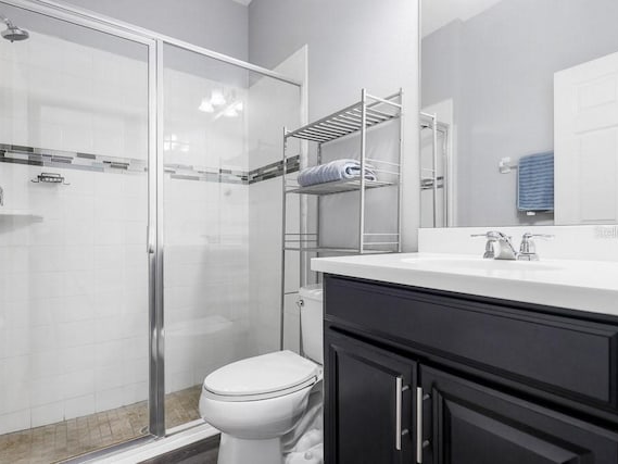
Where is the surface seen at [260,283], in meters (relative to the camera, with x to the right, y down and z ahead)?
(-0.29, 0.30, 2.12)

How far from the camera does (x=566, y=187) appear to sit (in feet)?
3.29

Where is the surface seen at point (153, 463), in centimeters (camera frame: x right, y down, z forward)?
(-66, 98, 153)

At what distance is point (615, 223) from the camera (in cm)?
91

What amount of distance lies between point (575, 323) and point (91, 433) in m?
2.00

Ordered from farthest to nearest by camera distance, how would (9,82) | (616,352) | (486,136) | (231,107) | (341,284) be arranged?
(231,107), (9,82), (486,136), (341,284), (616,352)

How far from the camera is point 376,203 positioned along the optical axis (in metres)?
1.60

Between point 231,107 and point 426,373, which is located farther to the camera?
point 231,107

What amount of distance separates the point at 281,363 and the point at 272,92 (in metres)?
1.49

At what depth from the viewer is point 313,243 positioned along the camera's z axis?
6.49 ft

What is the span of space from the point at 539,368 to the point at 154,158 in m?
1.67

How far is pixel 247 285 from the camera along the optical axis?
2109 millimetres

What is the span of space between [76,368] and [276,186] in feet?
4.59

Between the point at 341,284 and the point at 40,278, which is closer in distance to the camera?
the point at 341,284

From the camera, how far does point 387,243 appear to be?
4.93 feet

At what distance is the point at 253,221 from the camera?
6.98 feet

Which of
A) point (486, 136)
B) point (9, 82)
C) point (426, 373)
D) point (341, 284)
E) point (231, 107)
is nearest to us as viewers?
point (426, 373)

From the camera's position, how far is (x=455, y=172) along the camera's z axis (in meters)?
1.29

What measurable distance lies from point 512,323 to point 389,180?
100cm

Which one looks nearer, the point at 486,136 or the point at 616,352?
the point at 616,352

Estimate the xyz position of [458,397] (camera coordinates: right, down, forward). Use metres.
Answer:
(0.28, 0.31, 0.68)

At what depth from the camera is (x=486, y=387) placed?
0.64 meters

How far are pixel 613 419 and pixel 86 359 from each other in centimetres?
208
